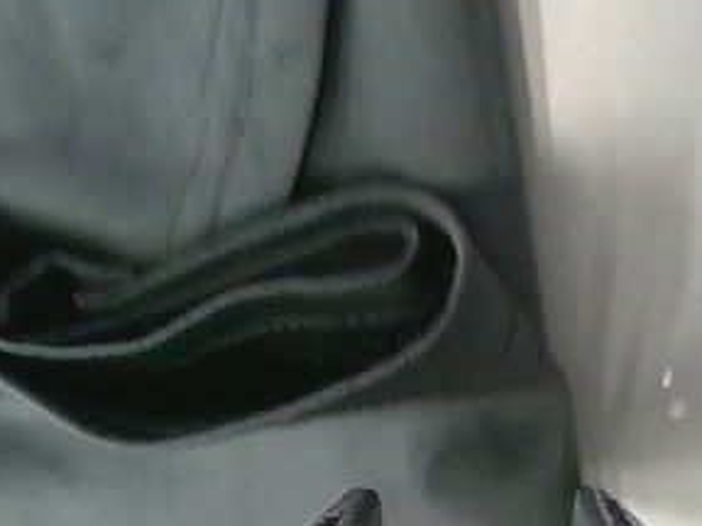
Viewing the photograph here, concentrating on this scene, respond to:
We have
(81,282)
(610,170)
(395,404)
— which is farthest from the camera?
(81,282)

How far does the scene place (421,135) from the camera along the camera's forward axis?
5.43 inches

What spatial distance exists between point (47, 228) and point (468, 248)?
0.078 meters

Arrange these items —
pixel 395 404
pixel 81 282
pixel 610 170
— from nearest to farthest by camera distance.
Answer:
pixel 610 170, pixel 395 404, pixel 81 282

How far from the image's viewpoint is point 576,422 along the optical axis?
0.149m

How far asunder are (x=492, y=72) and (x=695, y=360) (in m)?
0.050

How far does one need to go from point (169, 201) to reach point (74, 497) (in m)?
0.082

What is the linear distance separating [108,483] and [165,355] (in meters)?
0.048

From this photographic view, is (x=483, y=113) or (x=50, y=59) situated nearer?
(x=483, y=113)

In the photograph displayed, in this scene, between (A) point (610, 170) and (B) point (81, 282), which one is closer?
(A) point (610, 170)

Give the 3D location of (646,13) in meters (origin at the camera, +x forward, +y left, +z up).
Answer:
(0.122, -0.038, 0.032)

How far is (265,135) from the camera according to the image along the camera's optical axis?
146 mm

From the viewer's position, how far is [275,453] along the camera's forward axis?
6.76 inches

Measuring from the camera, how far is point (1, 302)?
7.19 inches

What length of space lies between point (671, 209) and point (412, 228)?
3.6cm

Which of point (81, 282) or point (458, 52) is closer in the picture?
point (458, 52)

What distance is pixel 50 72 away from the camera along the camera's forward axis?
6.42 inches

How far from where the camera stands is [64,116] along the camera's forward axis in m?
0.164

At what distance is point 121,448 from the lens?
196 millimetres

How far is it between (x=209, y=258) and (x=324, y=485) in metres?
0.044

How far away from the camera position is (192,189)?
0.156 m

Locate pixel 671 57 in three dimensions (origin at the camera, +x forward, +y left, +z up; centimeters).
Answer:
(12.2, -4.1, 2.6)

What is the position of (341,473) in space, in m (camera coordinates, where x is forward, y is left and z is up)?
(0.164, 0.002, -0.036)
